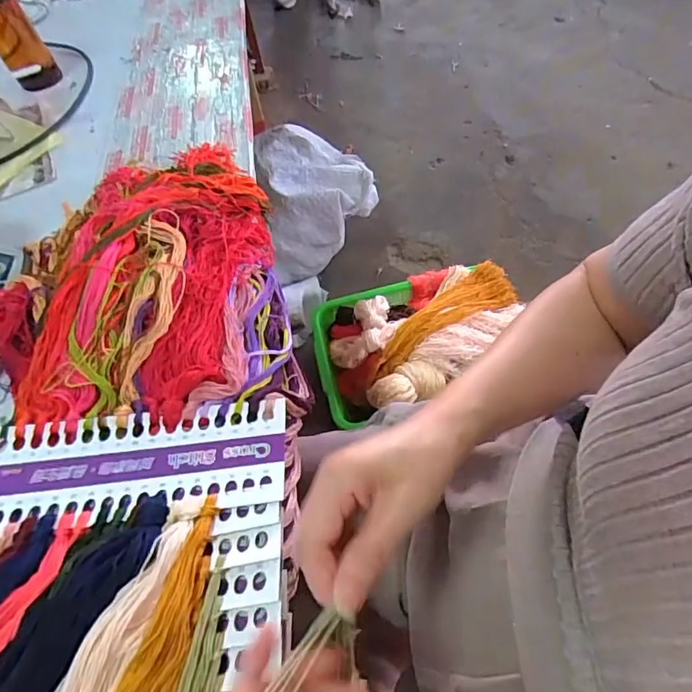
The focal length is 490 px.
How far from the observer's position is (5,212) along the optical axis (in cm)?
64.2

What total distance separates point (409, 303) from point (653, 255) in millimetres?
860

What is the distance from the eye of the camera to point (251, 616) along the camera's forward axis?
376 millimetres

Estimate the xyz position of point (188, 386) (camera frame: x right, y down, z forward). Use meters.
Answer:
(-0.133, 0.031, 0.448)

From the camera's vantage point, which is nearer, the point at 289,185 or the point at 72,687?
the point at 72,687

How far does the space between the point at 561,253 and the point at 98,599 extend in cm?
126.2

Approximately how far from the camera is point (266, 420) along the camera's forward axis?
1.446ft

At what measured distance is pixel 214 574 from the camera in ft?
1.264

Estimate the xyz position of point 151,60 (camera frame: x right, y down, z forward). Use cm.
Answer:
(-32.1, -47.6, 79.0)

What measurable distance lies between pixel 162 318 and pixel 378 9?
7.176ft

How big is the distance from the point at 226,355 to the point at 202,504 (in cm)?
12.9

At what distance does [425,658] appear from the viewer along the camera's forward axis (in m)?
0.444

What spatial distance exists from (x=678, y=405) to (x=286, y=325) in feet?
1.261

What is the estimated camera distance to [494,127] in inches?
60.37

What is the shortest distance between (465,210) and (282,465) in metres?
1.157

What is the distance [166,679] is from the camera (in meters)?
0.352

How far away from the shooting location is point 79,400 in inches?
17.77

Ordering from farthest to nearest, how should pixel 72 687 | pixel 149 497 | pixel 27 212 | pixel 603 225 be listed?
pixel 603 225
pixel 27 212
pixel 149 497
pixel 72 687

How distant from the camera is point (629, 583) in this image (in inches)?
10.23

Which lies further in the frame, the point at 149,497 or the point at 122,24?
the point at 122,24

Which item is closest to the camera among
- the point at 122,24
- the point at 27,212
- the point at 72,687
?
the point at 72,687

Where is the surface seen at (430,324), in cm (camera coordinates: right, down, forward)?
(17.4, -5.0, 98.4)

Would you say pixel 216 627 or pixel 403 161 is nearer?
pixel 216 627
